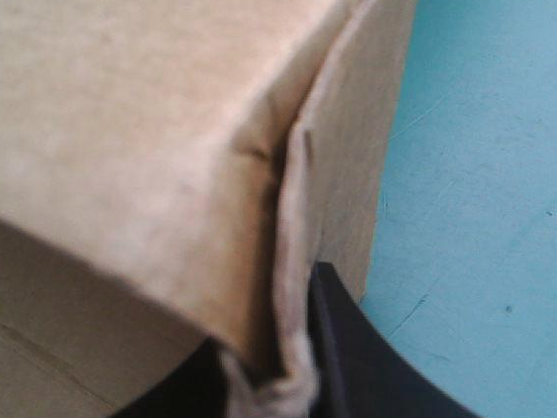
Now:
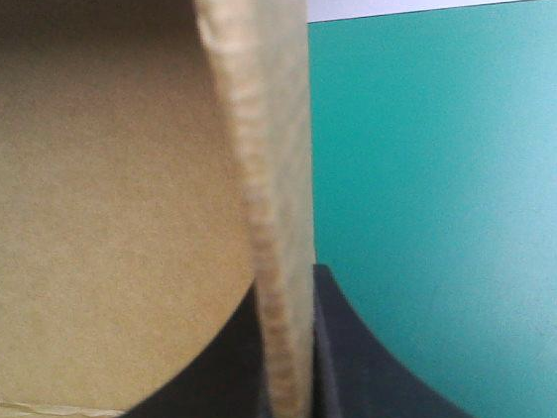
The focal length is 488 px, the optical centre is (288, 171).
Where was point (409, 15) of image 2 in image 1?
out of view
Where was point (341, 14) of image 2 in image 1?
out of view
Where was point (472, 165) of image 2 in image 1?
out of view
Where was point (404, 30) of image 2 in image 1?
out of view
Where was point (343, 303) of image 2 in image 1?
on the gripper
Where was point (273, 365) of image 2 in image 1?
on the gripper
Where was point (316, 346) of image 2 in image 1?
on the gripper
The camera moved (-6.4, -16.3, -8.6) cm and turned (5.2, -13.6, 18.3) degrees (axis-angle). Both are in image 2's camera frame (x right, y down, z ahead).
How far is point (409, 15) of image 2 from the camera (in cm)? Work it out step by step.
Match in image 1: out of view, so can't triangulate
Depth by eye ≈ 55.7 cm
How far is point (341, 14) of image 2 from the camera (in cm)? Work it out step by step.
Match in image 1: out of view, so can't triangulate
Depth by eye ≈ 62.3 cm
